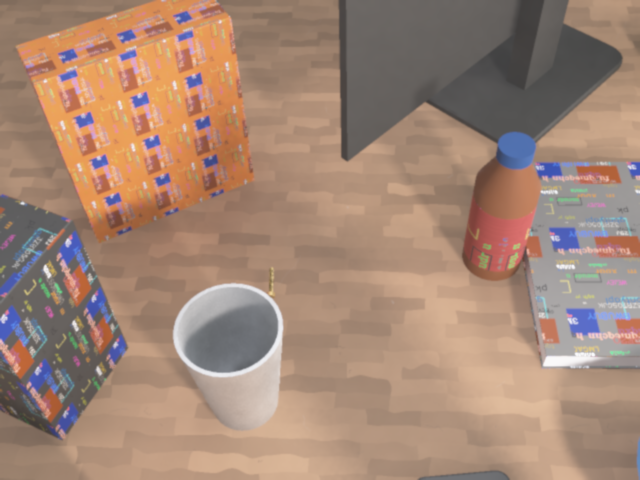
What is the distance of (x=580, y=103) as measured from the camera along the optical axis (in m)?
0.866

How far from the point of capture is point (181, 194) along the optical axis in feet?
2.522

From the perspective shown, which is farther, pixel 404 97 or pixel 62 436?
pixel 404 97

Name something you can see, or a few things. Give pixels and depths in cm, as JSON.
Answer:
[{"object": "cup", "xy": [231, 345], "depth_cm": 63.4}]

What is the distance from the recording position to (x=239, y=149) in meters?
0.764

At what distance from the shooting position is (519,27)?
2.689 ft

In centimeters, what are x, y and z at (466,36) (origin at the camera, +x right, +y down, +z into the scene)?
(14.4, -20.0, 75.4)

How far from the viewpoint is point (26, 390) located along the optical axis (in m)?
0.564

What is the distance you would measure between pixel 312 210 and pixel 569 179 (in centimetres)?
25.8

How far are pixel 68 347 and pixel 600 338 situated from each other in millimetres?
435

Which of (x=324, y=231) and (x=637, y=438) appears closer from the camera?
(x=637, y=438)

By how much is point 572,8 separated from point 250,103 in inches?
17.09

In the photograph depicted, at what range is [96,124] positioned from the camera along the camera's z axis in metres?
0.660

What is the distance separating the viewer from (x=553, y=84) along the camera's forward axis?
2.862 ft

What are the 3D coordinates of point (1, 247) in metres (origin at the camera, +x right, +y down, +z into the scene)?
(-0.221, 0.005, 0.532)

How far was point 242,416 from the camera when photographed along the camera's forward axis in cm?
60.3

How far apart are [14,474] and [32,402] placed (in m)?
0.077

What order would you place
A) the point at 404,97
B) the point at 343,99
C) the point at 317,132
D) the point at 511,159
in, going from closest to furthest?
the point at 511,159 < the point at 343,99 < the point at 404,97 < the point at 317,132
